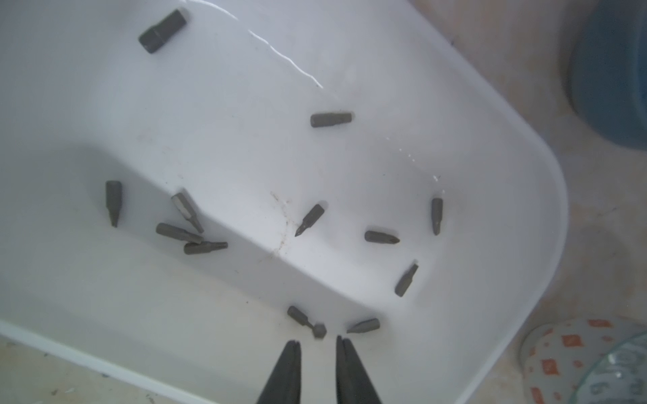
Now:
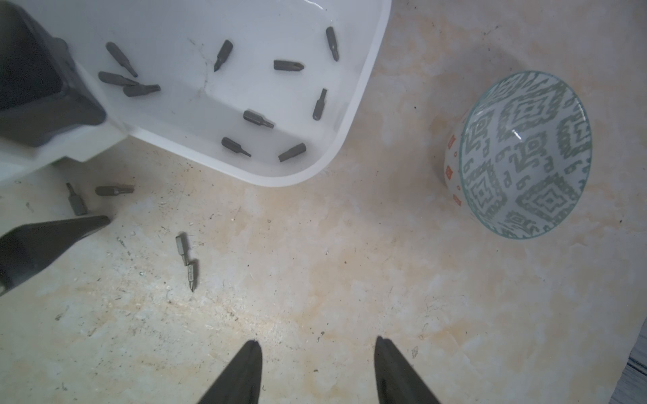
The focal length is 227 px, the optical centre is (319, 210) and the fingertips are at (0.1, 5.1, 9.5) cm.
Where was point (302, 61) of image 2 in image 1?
[397, 232]
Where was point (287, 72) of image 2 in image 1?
[379, 244]
